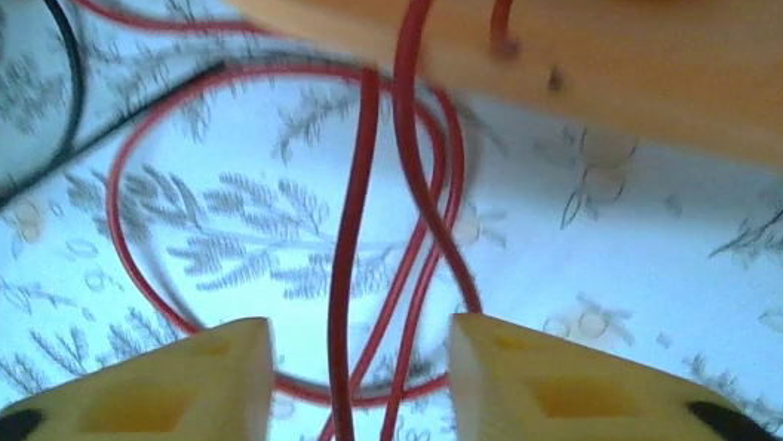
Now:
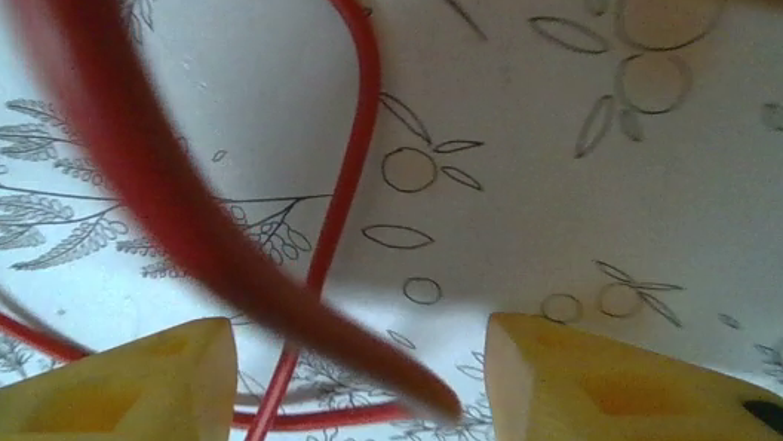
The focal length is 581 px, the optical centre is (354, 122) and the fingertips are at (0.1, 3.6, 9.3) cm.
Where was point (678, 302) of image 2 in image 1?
[629, 326]
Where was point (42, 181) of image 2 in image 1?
[229, 228]
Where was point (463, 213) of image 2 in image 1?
[493, 259]
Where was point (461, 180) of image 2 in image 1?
[493, 239]
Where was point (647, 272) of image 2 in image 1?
[608, 303]
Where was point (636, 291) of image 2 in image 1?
[602, 318]
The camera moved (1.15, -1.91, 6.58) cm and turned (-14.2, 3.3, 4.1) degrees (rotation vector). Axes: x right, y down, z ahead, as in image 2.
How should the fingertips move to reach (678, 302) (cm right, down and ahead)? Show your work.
Match in image 1: (629, 326)
Lens distortion: small
Without the rotation = (629, 326) rotated by (14.2, -3.3, -4.1) degrees = (585, 154)
Parallax in y = 154 - 302 = -148 px
Pixels from centre = 154 - 122 = 32 px
Depth = (focal length · move down - pixels from centre · move ahead) / parallax = (581 · (-1.91) - 32 · 6.58) / (-148) = (-1109.71 - 210.56) / (-148) = -1320.27 / (-148) = 8.9 cm
Right of the camera = (x - centre x) · depth / focal length = (678 - 354) · 8.9 / 581 = 5.0 cm
Down from the camera = (y - centre y) · depth / focal length = (302 - 122) · 8.9 / 581 = 2.8 cm
From the fingertips = (right, down, depth) - fingertips = (5.0, 2.8, 8.9) - (0.1, 3.6, 9.3) = (4.9, -0.8, -0.4) cm
Between the fingers? maybe
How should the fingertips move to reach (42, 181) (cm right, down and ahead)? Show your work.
Match in image 1: (229, 228)
Lens distortion: small
Without the rotation = (229, 228) rotated by (14.2, -3.3, -4.1) degrees = (198, 93)
Parallax in x = 198 - 42 = 156 px
Pixels from centre = 198 - 354 = -156 px
Depth = (focal length · move right - pixels from centre · move ahead) / parallax = (581 · 1.15 - (-156) · 6.58) / 156 = (668.15 - (-1026.48)) / 156 = 1694.63 / 156 = 10.9 cm
Right of the camera = (x - centre x) · depth / focal length = (42 - 354) · 10.9 / 581 = -5.9 cm
Down from the camera = (y - centre y) · depth / focal length = (181 - 122) · 10.9 / 581 = 1.1 cm
From the fingertips = (right, down, depth) - fingertips = (-5.9, 1.1, 10.9) - (0.1, 3.6, 9.3) = (-6.0, -2.5, 1.6) cm
Between the fingers? no
